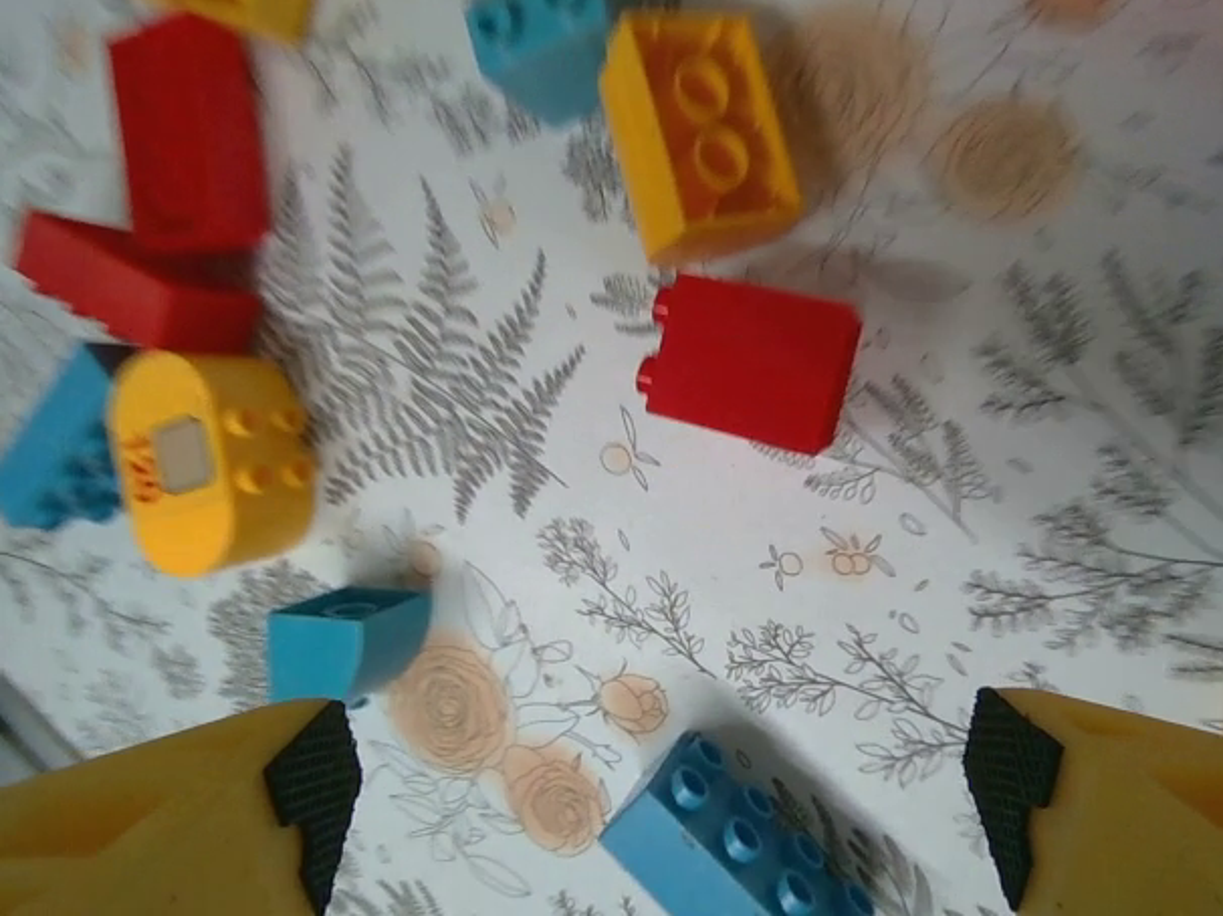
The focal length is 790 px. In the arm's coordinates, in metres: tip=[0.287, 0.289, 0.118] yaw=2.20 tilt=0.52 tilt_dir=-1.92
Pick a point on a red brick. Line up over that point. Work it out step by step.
Red brick: at (753, 362)
Where the gripper would land: (790, 568)
Offset right in the picture ≈ -0.003 m
Offset up in the picture ≈ 0.049 m
Picture right, in the arm's axes = (cos(yaw), sin(yaw)) = (cos(2.20), sin(2.20)) = (-0.589, 0.808)
Picture up, in the arm's axes = (-sin(yaw), cos(yaw)) = (-0.808, -0.589)
Move = offset right · picture right + offset up · picture up = -0.003 · (-0.589, 0.808) + 0.049 · (-0.808, -0.589) = (-0.038, -0.031) m
Target = tip + move = (0.287, 0.289) + (-0.038, -0.031) = (0.249, 0.258) m
Length of the move = √((-0.038)² + (-0.031)²) = 0.049 m
Lined up already (within 0.02 m)? 0.049 ≥ 0.02, so no
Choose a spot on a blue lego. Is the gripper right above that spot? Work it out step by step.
Blue lego: at (729, 852)
Where the gripper would land: (790, 568)
Offset right in the picture ≈ -0.011 m
Offset up in the picture ≈ -0.059 m
Picture right, in the arm's axes = (cos(yaw), sin(yaw)) = (cos(2.20), sin(2.20)) = (-0.589, 0.808)
Picture up, in the arm's axes = (-sin(yaw), cos(yaw)) = (-0.808, -0.589)
Move = offset right · picture right + offset up · picture up = -0.011 · (-0.589, 0.808) + (-0.059) · (-0.808, -0.589) = (0.054, 0.026) m
Target = tip + move = (0.287, 0.289) + (0.054, 0.026) = (0.341, 0.315) m
Length of the move = √(0.054² + 0.026²) = 0.060 m
Lined up (within 0.02 m)? 0.060 ≥ 0.02, so no
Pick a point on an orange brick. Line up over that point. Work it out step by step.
Orange brick: at (697, 130)
Where the gripper would land: (790, 568)
Offset right in the picture ≈ -0.014 m
Offset up in the picture ≈ 0.101 m
Picture right, in the arm's axes = (cos(yaw), sin(yaw)) = (cos(2.20), sin(2.20)) = (-0.589, 0.808)
Picture up, in the arm's axes = (-sin(yaw), cos(yaw)) = (-0.808, -0.589)
Move = offset right · picture right + offset up · picture up = -0.014 · (-0.589, 0.808) + 0.101 · (-0.808, -0.589) = (-0.073, -0.071) m
Target = tip + move = (0.287, 0.289) + (-0.073, -0.071) = (0.214, 0.218) m
Length of the move = √((-0.073)² + (-0.071)²) = 0.102 m
Lined up already (within 0.02 m)? 0.102 ≥ 0.02, so no
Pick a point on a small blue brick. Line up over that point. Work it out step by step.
Small blue brick: at (354, 644)
Where the gripper would land: (790, 568)
Offset right in the picture ≈ -0.107 m
Offset up in the picture ≈ -0.019 m
Picture right, in the arm's axes = (cos(yaw), sin(yaw)) = (cos(2.20), sin(2.20)) = (-0.589, 0.808)
Picture up, in the arm's axes = (-sin(yaw), cos(yaw)) = (-0.808, -0.589)
Move = offset right · picture right + offset up · picture up = -0.107 · (-0.589, 0.808) + (-0.019) · (-0.808, -0.589) = (0.078, -0.075) m
Target = tip + move = (0.287, 0.289) + (0.078, -0.075) = (0.365, 0.214) m
Length of the move = √(0.078² + (-0.075)²) = 0.108 m
Lined up already (within 0.02 m)? 0.108 ≥ 0.02, so no
